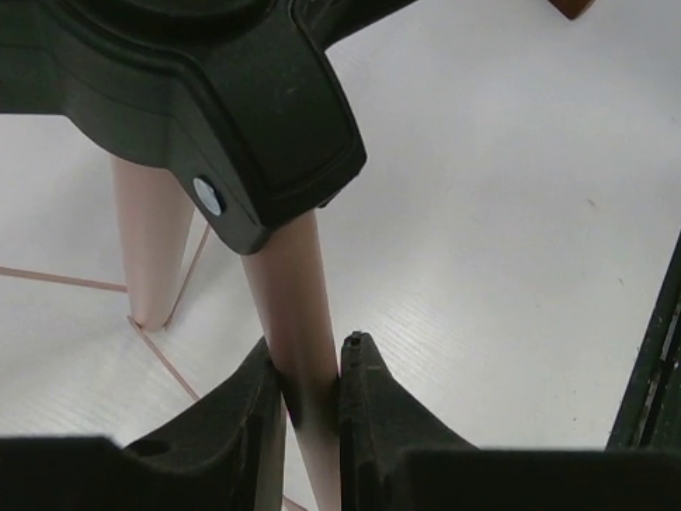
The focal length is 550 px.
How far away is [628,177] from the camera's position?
462 mm

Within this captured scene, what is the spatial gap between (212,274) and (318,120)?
258 millimetres

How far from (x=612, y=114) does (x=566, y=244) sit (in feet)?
0.463

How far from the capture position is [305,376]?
0.117m

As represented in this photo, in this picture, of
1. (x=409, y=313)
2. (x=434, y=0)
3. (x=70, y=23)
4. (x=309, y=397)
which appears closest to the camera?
(x=70, y=23)

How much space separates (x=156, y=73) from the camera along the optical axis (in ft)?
0.263

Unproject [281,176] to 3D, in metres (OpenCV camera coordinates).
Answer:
(-0.009, -0.012, 0.084)

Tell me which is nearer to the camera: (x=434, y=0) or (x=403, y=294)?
(x=403, y=294)

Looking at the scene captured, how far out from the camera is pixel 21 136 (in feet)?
1.047

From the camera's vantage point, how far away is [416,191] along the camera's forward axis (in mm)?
392

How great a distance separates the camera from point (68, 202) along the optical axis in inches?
12.49

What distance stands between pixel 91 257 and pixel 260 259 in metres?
0.251

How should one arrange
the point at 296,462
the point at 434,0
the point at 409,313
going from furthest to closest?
the point at 434,0, the point at 409,313, the point at 296,462

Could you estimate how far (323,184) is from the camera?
0.287 ft

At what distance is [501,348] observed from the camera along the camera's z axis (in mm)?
379

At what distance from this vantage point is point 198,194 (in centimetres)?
9.8

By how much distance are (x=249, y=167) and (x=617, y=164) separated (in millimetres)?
457

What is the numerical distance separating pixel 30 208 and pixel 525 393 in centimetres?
33.4

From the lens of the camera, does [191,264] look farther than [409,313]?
No

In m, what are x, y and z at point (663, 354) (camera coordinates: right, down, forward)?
(0.256, 0.078, 0.427)

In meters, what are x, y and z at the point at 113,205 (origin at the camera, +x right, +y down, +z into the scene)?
(-0.134, -0.029, 0.325)

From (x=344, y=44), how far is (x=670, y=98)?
1.045 ft

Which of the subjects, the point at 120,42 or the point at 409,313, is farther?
the point at 409,313
